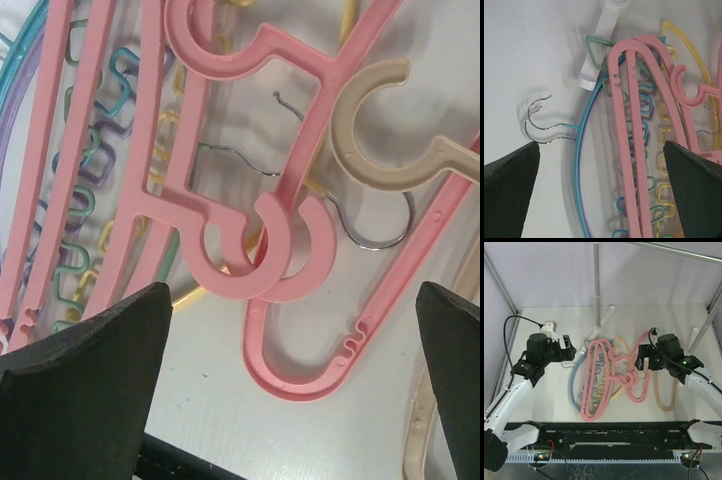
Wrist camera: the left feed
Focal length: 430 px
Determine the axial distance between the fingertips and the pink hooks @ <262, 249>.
92 mm.

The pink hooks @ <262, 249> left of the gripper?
Yes.

